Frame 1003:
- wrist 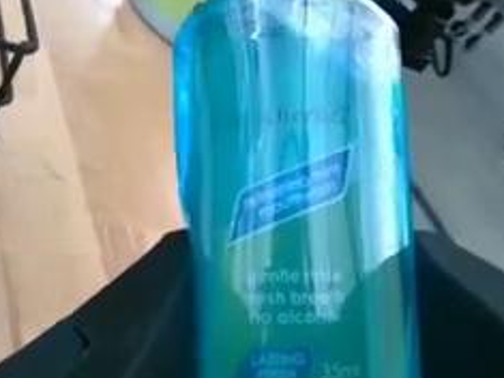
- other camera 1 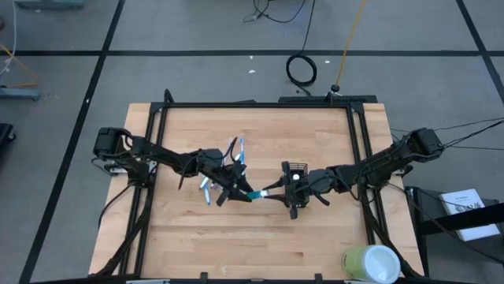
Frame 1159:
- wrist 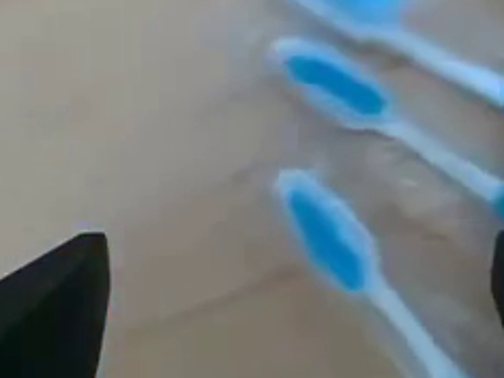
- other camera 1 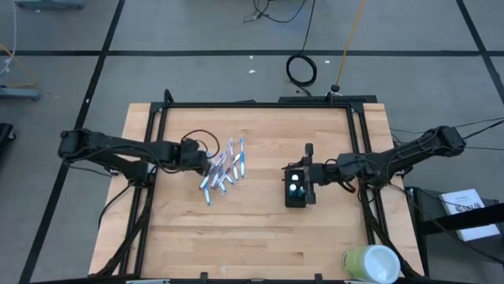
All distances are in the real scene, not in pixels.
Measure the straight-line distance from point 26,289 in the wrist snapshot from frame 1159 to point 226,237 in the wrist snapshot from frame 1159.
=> About 0.088 metres.
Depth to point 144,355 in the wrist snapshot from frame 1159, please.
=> About 0.169 metres.
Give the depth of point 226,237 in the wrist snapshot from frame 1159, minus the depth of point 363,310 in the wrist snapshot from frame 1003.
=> 0.079 metres.
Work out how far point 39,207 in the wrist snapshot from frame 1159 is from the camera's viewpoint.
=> About 0.168 metres.
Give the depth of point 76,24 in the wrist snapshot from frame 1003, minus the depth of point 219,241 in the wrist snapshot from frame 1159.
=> 0.276 metres.
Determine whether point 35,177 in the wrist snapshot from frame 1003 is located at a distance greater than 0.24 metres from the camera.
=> Yes.
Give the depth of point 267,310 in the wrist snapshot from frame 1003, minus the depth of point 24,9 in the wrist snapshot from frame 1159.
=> -0.077 metres.
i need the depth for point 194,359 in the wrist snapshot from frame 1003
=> About 0.094 metres.
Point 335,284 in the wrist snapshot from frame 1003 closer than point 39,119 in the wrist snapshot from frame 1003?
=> Yes.
